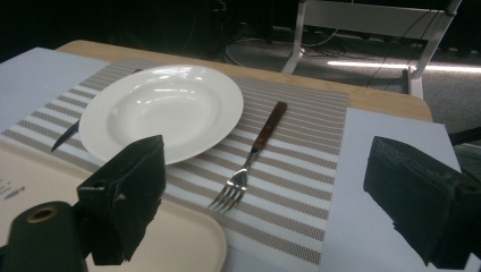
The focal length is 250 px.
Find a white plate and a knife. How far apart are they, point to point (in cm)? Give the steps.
White plate: pixel (177, 101), depth ≈ 37.9 cm
Knife: pixel (73, 130), depth ≈ 35.0 cm
Difference in the image plane ≈ 14.9 cm
Depth difference = 37.9 - 35.0 = 2.9 cm
Straight-line distance = √(difference in the image plane² + depth difference²) = √(14.9² + 2.9²) = 15.2 cm
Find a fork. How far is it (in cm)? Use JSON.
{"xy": [227, 198], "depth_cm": 26.6}
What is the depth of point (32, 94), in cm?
42.3
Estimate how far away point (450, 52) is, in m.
1.745
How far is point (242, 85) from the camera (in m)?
0.428
